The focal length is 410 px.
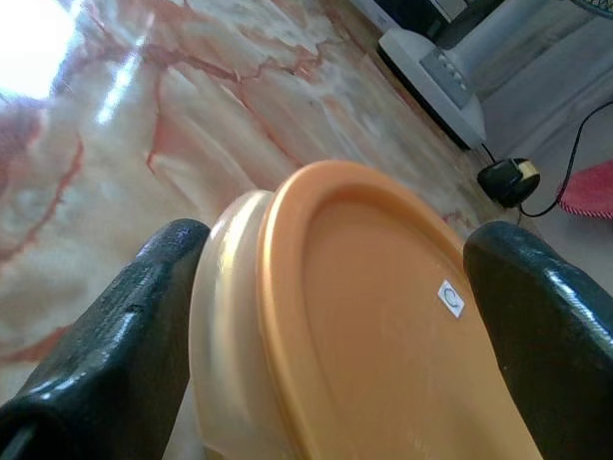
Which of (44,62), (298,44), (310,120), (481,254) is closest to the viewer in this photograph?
(481,254)

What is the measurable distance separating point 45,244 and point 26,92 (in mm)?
62

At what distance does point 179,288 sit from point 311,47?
37.4cm

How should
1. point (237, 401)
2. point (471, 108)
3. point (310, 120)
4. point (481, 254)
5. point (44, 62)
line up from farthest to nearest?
point (471, 108) > point (310, 120) > point (44, 62) > point (481, 254) > point (237, 401)

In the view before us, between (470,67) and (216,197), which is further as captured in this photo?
(470,67)

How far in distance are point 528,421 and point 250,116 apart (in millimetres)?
205

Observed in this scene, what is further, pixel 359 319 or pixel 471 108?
pixel 471 108

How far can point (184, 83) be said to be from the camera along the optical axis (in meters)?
0.21

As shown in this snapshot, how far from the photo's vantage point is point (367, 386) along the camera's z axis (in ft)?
0.33

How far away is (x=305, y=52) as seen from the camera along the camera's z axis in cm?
37.4

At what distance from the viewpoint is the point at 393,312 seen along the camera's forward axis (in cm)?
12.6

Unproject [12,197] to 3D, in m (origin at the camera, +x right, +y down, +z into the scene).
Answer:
(-0.086, -0.010, 0.121)

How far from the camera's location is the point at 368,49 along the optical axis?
590 millimetres

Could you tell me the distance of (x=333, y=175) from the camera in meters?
0.13

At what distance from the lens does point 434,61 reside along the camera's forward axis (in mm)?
638

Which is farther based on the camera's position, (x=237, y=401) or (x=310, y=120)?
(x=310, y=120)

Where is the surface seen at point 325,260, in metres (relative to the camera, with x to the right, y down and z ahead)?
(0.005, 0.009, 0.114)

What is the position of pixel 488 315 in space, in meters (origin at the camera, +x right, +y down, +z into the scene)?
(0.041, 0.019, 0.092)

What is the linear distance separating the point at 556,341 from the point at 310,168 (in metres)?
0.08

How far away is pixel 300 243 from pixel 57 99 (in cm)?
12.0

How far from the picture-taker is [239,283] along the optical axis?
0.08 m

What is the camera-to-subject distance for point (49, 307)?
0.11m

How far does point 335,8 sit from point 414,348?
612 mm
